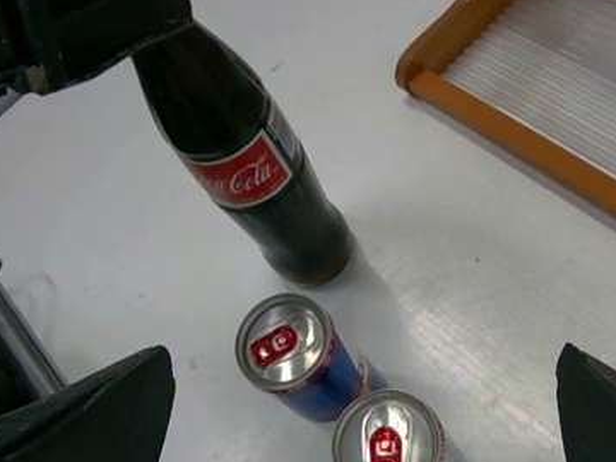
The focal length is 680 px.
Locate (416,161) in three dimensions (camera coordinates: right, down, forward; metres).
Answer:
(0.086, -0.054, 0.527)

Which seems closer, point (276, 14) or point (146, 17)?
point (146, 17)

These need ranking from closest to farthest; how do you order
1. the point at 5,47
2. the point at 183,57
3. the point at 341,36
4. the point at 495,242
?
1. the point at 5,47
2. the point at 183,57
3. the point at 495,242
4. the point at 341,36

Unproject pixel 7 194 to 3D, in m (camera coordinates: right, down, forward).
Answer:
(-0.283, -0.034, 0.677)

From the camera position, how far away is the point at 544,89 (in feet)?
1.684

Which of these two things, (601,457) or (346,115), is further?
(346,115)

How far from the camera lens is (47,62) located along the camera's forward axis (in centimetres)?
24.9

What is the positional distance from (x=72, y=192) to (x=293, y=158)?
31.7 centimetres

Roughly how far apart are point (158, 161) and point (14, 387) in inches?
8.79

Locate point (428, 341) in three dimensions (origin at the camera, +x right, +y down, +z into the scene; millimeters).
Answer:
(82, 75, 450)

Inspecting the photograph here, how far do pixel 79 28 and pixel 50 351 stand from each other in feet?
1.201

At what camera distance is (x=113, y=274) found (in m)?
0.580

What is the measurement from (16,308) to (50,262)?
0.157 ft

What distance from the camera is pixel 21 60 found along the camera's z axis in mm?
249

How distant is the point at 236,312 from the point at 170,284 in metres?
0.069

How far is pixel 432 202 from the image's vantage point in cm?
50.4

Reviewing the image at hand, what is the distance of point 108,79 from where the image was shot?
708mm

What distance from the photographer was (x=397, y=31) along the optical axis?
0.601m

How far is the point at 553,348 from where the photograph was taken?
417 mm

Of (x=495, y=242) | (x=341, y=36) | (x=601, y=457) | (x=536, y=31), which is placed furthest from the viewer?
(x=341, y=36)

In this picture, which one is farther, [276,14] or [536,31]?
[276,14]

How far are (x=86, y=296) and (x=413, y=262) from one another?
27.8cm

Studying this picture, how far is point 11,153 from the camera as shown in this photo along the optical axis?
2.316 feet
